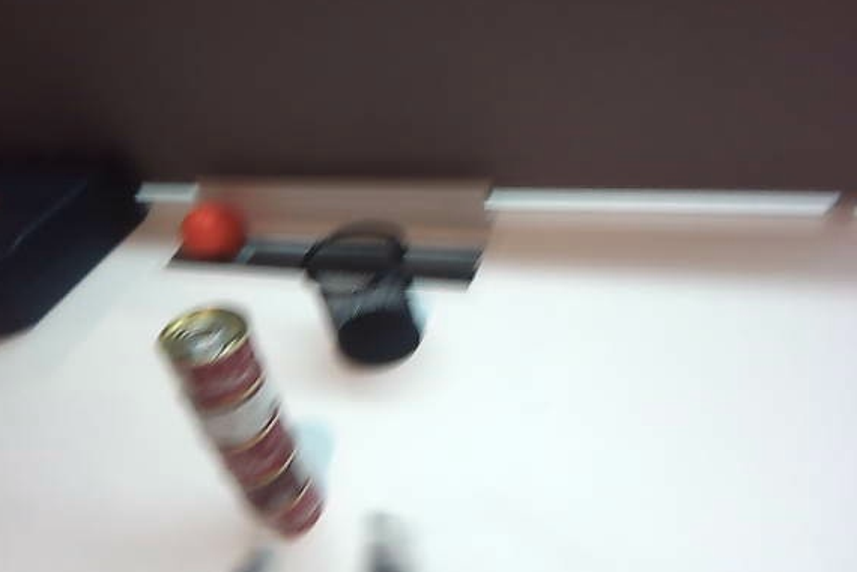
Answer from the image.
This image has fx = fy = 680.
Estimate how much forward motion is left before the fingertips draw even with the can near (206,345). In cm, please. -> About 25.5 centimetres.
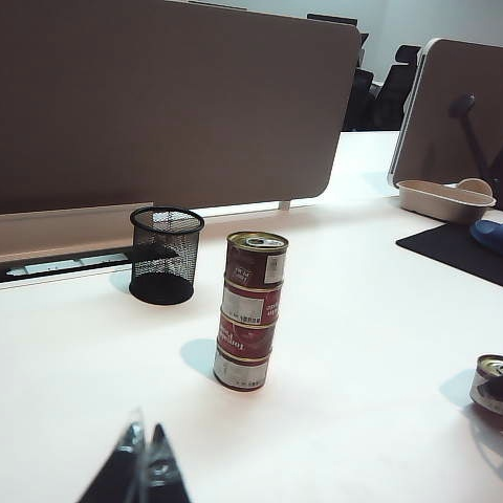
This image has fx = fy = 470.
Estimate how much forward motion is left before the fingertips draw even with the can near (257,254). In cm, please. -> About 28.1 centimetres.
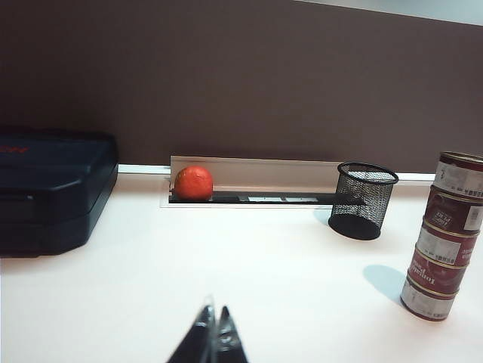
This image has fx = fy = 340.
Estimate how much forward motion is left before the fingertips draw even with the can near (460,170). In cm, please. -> About 23.1 centimetres.
